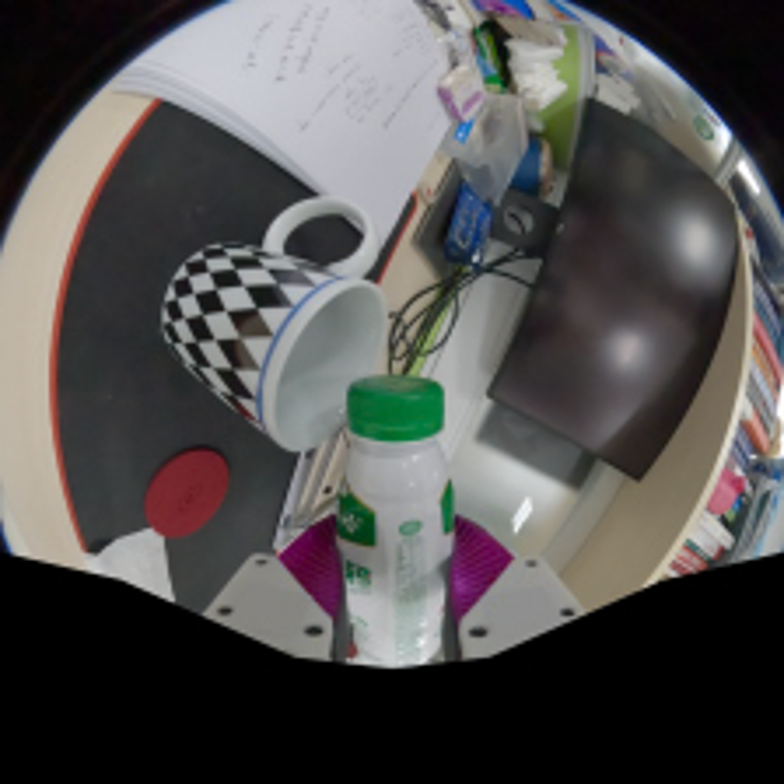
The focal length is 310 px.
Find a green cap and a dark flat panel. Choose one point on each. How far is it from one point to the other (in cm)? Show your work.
Green cap: pixel (397, 407), depth ≈ 9.5 cm
Dark flat panel: pixel (614, 299), depth ≈ 32.7 cm
Difference in the image plane ≈ 33.2 cm
Depth difference = 32.7 - 9.5 = 23.2 cm
Total distance = √(difference in the image plane² + depth difference²) = √(33.2² + 23.2²) = 40.5 cm
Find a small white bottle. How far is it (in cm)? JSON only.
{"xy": [393, 526], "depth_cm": 9.8}
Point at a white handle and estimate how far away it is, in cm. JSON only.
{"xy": [316, 232], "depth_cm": 19.1}
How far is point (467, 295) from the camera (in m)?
0.498
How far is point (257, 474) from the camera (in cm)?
26.5
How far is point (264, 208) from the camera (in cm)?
14.4
